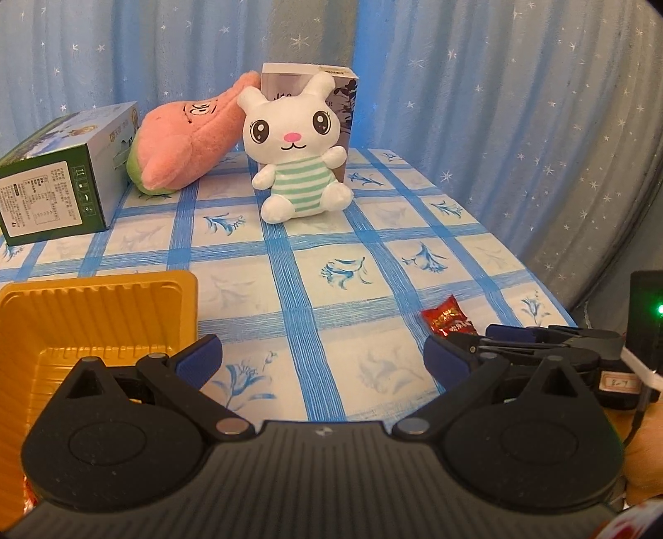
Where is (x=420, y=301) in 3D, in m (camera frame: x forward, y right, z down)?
(0.320, 0.104, 0.042)

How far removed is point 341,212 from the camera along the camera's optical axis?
43.3 cm

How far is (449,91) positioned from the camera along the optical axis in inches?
21.94

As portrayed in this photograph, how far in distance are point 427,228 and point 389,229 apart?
0.199ft

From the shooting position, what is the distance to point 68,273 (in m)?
0.28

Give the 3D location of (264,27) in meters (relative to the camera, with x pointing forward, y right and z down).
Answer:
(0.456, -0.113, -0.448)

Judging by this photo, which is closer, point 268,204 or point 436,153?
point 268,204

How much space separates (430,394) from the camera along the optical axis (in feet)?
0.79

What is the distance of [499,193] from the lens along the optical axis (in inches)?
29.83

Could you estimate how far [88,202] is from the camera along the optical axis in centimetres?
30.9

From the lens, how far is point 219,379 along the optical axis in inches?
9.07

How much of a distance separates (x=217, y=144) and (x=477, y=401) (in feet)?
1.45

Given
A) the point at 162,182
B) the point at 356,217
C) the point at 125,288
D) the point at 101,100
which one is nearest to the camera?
the point at 125,288

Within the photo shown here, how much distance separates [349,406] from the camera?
0.23m

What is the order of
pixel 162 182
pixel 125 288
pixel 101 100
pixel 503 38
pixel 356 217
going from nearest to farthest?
pixel 125 288, pixel 162 182, pixel 356 217, pixel 503 38, pixel 101 100

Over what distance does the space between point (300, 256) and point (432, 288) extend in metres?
0.15

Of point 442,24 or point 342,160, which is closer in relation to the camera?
point 342,160

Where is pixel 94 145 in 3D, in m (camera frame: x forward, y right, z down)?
(0.289, -0.287, -0.146)

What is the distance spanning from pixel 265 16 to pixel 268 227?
426mm

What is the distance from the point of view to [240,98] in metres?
0.36

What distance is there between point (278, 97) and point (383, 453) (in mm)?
422

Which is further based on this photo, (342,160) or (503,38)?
(503,38)

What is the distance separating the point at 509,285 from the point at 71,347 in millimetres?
508
